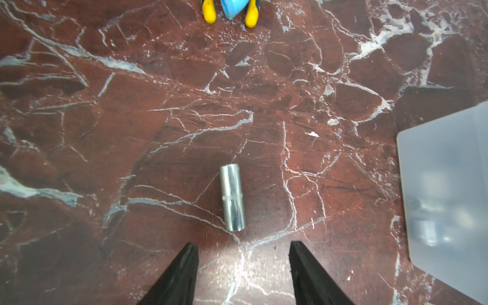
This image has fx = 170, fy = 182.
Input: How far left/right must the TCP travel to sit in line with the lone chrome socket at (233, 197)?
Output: 8 millimetres to the left.
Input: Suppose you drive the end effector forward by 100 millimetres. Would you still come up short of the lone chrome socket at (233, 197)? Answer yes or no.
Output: No.
